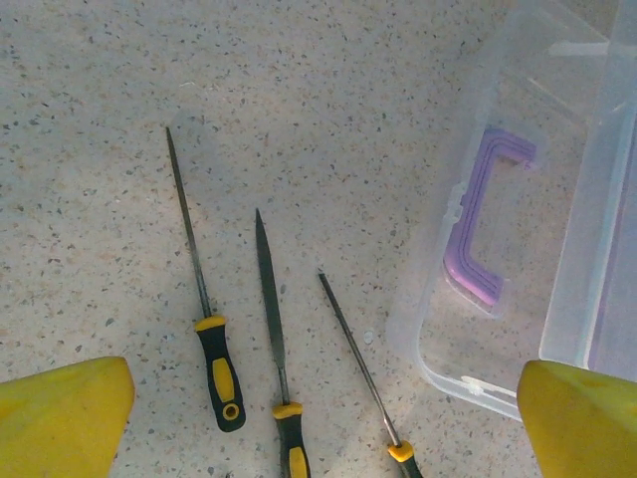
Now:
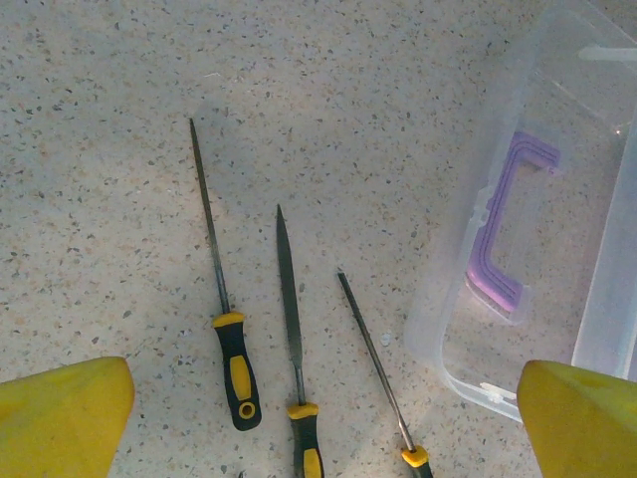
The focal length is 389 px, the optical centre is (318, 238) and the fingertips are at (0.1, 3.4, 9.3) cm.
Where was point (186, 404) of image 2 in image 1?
[171, 408]
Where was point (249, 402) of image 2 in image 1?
[232, 404]
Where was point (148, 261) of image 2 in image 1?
[129, 269]
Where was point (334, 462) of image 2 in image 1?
[321, 460]
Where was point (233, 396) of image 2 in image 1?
[216, 398]
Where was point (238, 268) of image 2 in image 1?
[218, 272]
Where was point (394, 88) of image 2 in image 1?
[369, 89]
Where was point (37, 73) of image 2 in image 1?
[13, 88]
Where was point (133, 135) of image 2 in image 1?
[111, 146]
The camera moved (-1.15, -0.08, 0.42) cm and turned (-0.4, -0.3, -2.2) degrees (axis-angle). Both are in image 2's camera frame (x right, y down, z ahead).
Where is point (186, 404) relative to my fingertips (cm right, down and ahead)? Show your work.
In image 1: (171, 408)
Lens distortion: small
Corrected for the turn = (171, 408) rotated by (0.4, 0.3, 2.2) degrees = (167, 399)
Shift in x = 167 - 186 = -19 px
Pixels from centre = 167 - 318 = -151 px
Depth = (focal length * move right - pixels from centre * move ahead) / shift = (389 * (-1.15) - (-151) * 0.42) / (-19) = (-447.35 - (-63.42)) / (-19) = -383.93 / (-19) = 20.2 cm
Right of the camera = (x - centre x) * depth / focal length = (186 - 318) * 20.2 / 389 = -6.9 cm
Down from the camera = (y - centre y) * depth / focal length = (404 - 238) * 20.2 / 389 = 8.6 cm
Offset = (right, down, depth) - fingertips = (-6.9, 8.6, 20.2) - (0.1, 3.4, 9.3) = (-7.0, 5.2, 10.9) cm
Between the fingers? no
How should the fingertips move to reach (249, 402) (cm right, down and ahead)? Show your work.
In image 1: (232, 404)
Lens distortion: small
Corrected for the turn = (232, 404) rotated by (0.4, 0.3, 2.2) degrees = (228, 397)
Shift in x = 228 - 249 = -21 px
Pixels from centre = 228 - 318 = -90 px
Depth = (focal length * move right - pixels from centre * move ahead) / shift = (389 * (-1.15) - (-90) * 0.42) / (-21) = (-447.35 - (-37.8)) / (-21) = -409.55 / (-21) = 19.5 cm
Right of the camera = (x - centre x) * depth / focal length = (249 - 318) * 19.5 / 389 = -3.5 cm
Down from the camera = (y - centre y) * depth / focal length = (402 - 238) * 19.5 / 389 = 8.2 cm
Offset = (right, down, depth) - fingertips = (-3.5, 8.2, 19.5) - (0.1, 3.4, 9.3) = (-3.6, 4.8, 10.2) cm
Between the fingers? no
